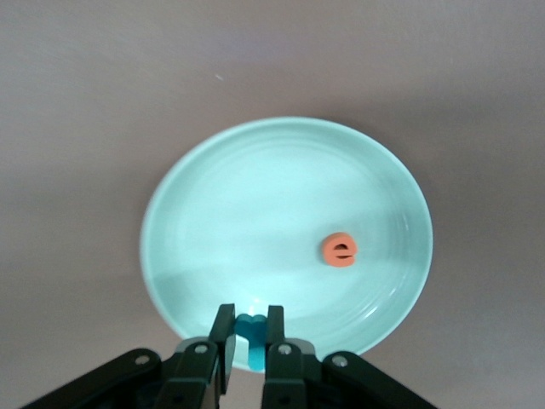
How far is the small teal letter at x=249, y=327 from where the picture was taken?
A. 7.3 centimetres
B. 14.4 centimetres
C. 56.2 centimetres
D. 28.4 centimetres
B. 14.4 centimetres
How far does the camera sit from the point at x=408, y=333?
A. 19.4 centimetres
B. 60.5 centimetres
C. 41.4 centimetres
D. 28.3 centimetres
D. 28.3 centimetres
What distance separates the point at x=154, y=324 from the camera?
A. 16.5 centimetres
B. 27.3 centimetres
B. 27.3 centimetres
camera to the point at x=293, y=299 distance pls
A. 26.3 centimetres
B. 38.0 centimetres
A. 26.3 centimetres
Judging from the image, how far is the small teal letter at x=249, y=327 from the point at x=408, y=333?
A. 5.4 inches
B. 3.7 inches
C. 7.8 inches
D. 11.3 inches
C. 7.8 inches
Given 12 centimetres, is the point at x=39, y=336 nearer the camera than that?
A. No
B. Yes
A. No
